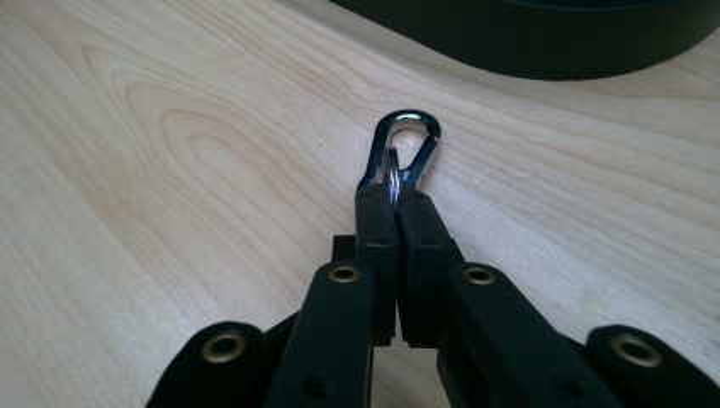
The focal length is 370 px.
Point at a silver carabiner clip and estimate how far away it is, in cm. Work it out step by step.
Position in the image: (408, 119)
Edges: (372, 145), (428, 164)
Apparent span = √((428 − 372)² + (164 − 145)²) = 59 px
Actual span ≈ 2.0 cm
Distance from the camera = focal length × actual span / apparent span = 370 × 2.0 / 59 = 12.5 cm
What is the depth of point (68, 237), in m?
0.14
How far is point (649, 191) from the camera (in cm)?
11.5
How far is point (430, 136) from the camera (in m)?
0.13
